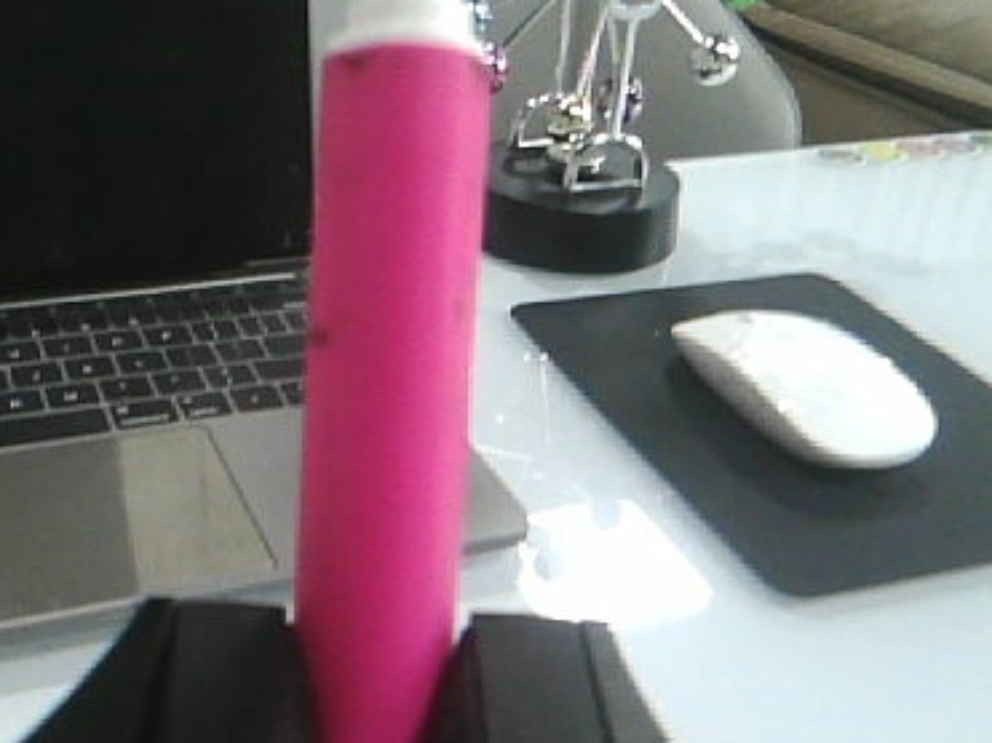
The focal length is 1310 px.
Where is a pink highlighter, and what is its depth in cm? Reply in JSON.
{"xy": [402, 164], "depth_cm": 10.3}
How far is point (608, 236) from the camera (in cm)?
59.5
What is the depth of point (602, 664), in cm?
10.6
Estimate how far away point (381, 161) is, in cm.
10.3
